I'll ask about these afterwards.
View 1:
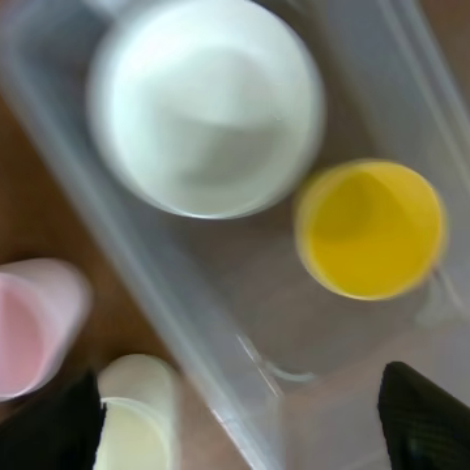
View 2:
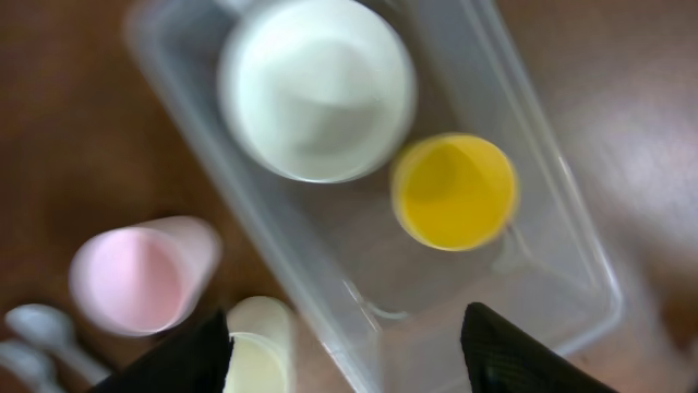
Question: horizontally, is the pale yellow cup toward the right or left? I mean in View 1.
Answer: Right.

